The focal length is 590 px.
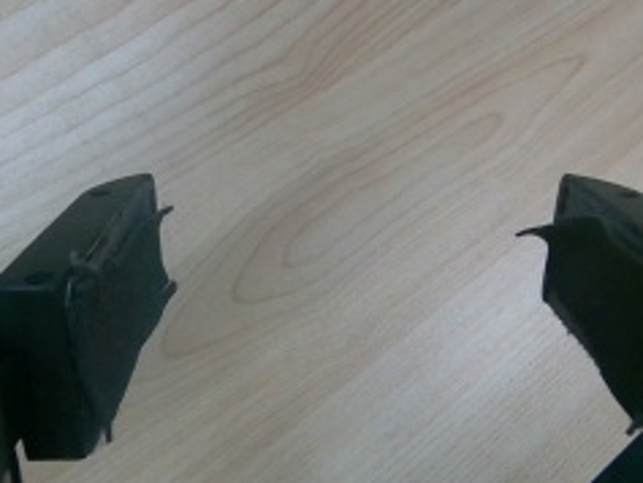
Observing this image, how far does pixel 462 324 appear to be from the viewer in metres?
0.218

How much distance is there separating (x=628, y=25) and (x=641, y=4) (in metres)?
0.014

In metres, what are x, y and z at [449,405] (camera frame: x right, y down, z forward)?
(0.045, 0.058, 0.213)

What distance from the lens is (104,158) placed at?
0.204 meters

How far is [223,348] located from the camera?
0.202m

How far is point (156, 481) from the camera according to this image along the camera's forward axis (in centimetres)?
19.1

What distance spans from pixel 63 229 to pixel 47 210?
126 mm

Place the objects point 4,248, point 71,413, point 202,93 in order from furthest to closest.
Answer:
point 202,93, point 4,248, point 71,413

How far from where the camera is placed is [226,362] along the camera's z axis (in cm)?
20.1

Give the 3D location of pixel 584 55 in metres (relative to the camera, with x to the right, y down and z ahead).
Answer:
(0.111, -0.078, 0.246)

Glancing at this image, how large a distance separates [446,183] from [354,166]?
3.6 centimetres

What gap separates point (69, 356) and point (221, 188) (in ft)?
0.462

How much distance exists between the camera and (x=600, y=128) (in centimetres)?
24.2

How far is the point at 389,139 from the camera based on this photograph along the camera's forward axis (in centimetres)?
22.5

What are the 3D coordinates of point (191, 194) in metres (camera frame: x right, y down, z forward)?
(-0.046, -0.017, 0.208)

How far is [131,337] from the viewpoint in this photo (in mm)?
90

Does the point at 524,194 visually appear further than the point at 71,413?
Yes

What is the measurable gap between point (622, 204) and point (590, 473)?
16.4 centimetres

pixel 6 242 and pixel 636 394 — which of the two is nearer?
pixel 636 394

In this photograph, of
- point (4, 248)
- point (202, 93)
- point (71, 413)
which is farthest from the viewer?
point (202, 93)

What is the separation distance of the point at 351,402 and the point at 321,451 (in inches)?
0.75

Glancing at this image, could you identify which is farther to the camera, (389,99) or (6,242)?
(389,99)

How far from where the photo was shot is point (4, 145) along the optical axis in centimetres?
19.8
